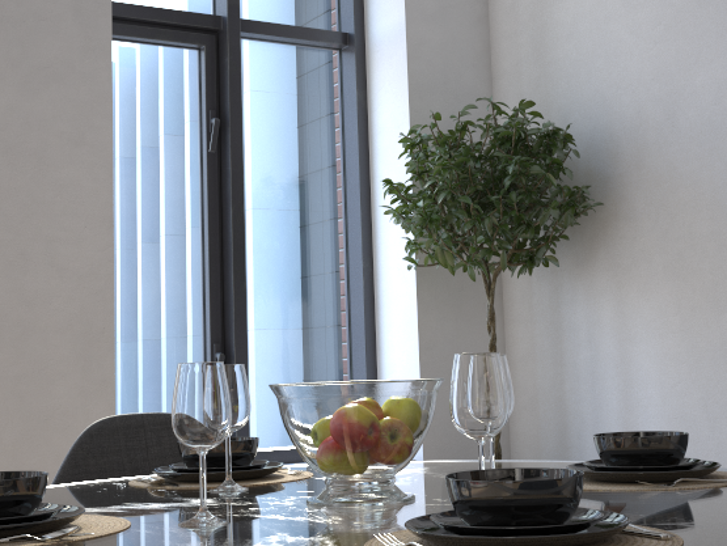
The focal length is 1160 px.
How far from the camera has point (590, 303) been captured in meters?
4.60

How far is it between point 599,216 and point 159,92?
74.3 inches

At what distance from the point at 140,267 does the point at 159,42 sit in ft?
3.14

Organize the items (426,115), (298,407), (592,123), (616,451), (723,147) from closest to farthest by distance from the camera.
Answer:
(298,407), (616,451), (723,147), (592,123), (426,115)

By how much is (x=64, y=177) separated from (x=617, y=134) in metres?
2.08

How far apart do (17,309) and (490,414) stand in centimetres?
278

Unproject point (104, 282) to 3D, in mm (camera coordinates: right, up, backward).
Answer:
(-933, -32, -4186)

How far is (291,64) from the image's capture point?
17.0ft

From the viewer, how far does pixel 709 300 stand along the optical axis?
13.3ft

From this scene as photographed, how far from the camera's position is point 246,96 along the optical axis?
16.6 feet

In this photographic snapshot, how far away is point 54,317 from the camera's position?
4083 mm

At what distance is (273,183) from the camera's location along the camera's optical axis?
16.7ft

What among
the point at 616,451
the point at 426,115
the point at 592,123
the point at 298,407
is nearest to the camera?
the point at 298,407

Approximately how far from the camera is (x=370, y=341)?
5.12 meters

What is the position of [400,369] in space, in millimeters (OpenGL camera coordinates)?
(156, -411, -4961)

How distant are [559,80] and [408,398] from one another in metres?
3.27

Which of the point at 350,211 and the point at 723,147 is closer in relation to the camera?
the point at 723,147

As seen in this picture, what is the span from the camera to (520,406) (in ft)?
16.3

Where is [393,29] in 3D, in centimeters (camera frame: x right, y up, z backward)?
(13, 106, -504)

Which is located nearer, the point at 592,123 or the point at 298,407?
the point at 298,407

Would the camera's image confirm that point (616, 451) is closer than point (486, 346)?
Yes

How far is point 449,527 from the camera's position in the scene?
1.29 metres

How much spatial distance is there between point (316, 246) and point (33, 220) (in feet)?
4.76
